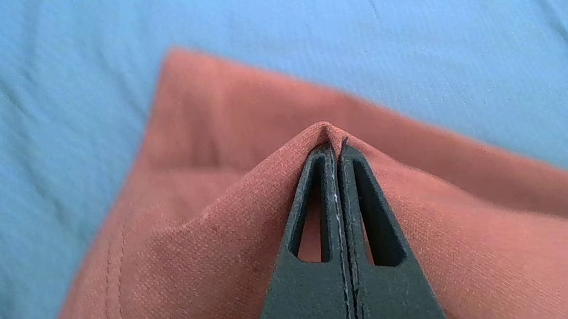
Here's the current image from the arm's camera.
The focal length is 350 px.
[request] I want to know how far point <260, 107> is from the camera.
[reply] about 22.3 cm
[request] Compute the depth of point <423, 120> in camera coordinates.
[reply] about 23.8 cm
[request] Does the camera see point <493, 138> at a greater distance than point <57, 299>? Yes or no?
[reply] yes
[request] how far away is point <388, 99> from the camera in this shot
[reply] about 24.5 cm
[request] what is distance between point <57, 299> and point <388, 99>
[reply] about 22.4 cm
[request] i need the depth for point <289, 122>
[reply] about 22.0 cm
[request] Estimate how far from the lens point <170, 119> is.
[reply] about 21.9 cm
